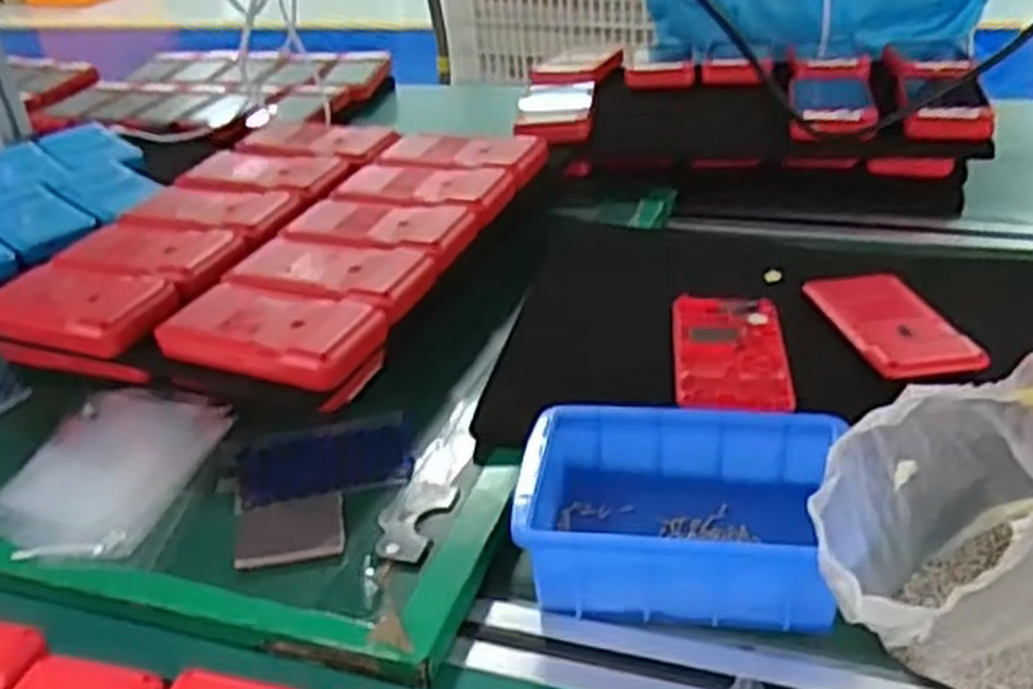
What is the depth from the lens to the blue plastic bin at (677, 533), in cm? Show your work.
Edges: (510, 510), (814, 527)
True span across the view ~ 14.3 cm
Span in pixels = sqrt((814 - 510)**2 + (527 - 510)**2) = 304 px
Focal length ~ 980 px
Distance = focal length * true span / span in pixels = 980 * 14.3 / 304 = 46.1 cm
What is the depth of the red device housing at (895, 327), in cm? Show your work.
Edges: (802, 287), (989, 365)
True span across the view ~ 12.1 cm
Span in pixels = sqrt((989 - 802)**2 + (365 - 287)**2) = 203 px
Distance = focal length * true span / span in pixels = 980 * 12.1 / 203 = 58.4 cm
